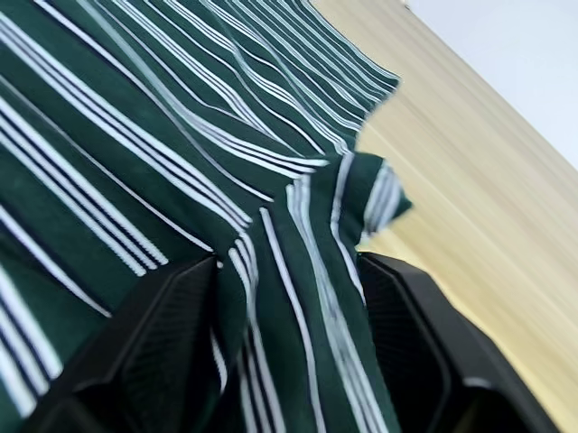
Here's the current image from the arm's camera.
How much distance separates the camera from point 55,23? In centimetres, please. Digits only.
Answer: 11
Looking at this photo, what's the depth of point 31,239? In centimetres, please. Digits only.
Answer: 8
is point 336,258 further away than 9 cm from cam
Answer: yes
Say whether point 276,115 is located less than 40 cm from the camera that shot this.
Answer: yes
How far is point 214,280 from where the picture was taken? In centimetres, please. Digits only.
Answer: 9
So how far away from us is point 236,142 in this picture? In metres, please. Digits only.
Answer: 0.13
